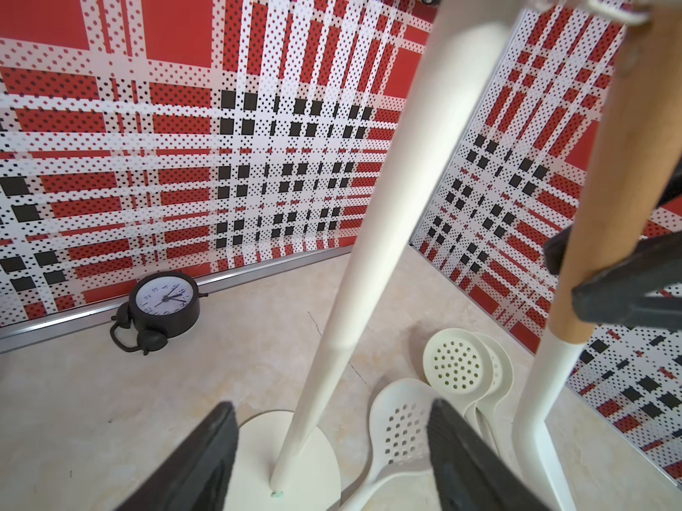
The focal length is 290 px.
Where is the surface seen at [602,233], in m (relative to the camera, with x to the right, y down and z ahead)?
(0.087, -0.007, 0.098)

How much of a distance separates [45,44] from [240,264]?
1.223 feet

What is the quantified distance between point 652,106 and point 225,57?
1.273ft

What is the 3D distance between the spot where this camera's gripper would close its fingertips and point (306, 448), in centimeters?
30.2

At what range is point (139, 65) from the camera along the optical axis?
0.964 feet

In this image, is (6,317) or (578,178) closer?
(6,317)

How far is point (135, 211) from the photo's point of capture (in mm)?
389

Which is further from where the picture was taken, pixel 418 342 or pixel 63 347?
pixel 418 342

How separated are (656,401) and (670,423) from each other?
0.035 metres

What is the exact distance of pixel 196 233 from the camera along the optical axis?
0.472 m

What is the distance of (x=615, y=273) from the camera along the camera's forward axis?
103mm

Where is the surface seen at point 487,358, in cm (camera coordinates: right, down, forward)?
(22.4, 14.9, 45.2)

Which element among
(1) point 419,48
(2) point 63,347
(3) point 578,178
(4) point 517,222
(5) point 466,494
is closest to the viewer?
(5) point 466,494

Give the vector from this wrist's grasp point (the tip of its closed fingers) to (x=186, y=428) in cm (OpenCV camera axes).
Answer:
(-17.5, 13.7, 23.0)

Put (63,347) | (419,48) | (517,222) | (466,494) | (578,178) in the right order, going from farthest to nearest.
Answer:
(517,222)
(578,178)
(419,48)
(63,347)
(466,494)

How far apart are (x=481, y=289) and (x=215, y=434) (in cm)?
73.7

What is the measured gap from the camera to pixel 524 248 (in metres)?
0.622

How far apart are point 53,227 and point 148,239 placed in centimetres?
10.5

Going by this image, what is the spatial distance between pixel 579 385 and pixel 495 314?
189 millimetres

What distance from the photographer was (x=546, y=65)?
53.4 cm

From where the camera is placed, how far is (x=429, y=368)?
0.462 m

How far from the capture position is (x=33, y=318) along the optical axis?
38.7 centimetres

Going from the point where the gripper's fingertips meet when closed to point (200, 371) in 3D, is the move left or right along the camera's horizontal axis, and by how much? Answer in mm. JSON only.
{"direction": "left", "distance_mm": 183}

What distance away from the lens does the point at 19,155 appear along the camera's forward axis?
0.925ft

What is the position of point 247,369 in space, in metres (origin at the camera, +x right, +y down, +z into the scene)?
(-0.130, 0.148, 0.396)

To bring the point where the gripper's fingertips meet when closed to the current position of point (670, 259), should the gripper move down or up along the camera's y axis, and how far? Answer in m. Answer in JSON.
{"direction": "up", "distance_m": 0.048}

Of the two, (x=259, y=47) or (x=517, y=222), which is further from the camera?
(x=517, y=222)
